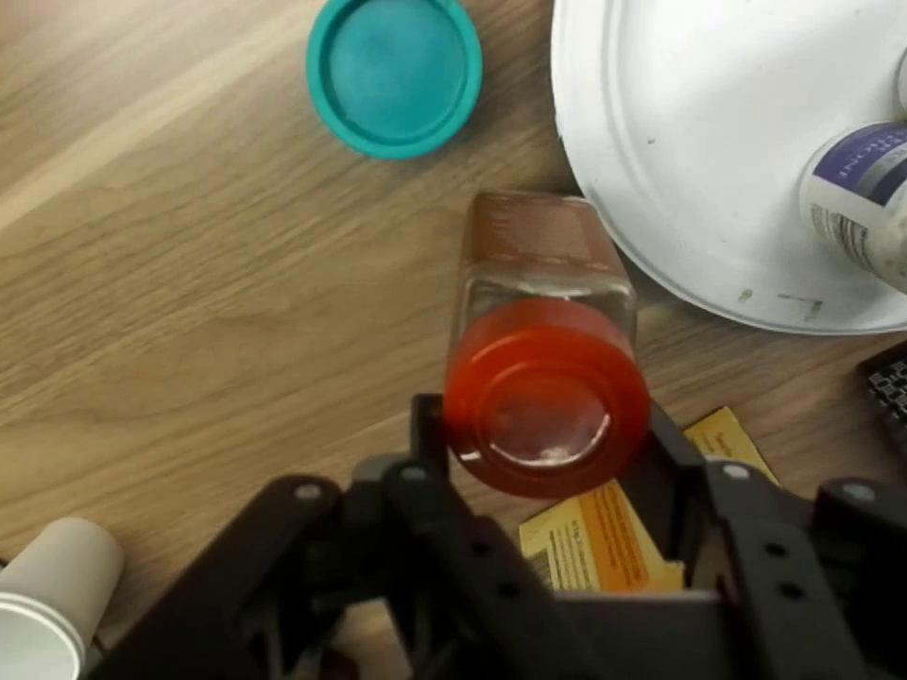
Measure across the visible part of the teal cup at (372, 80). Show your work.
Physical size ≈ 5.1 cm
Edge pixels: (306, 80), (481, 80)
Size in pixels = 481 − 306 = 175 px
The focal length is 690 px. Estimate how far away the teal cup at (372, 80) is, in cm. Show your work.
Distance = focal length × physical size / size in pixels = 690 × 5.1 / 175 = 20.1 cm
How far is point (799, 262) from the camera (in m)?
0.252
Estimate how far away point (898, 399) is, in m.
0.254
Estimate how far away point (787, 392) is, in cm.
29.2
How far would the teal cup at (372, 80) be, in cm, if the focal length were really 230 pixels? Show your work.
Distance = focal length × physical size / size in pixels = 230 × 5.1 / 175 = 6.7 cm
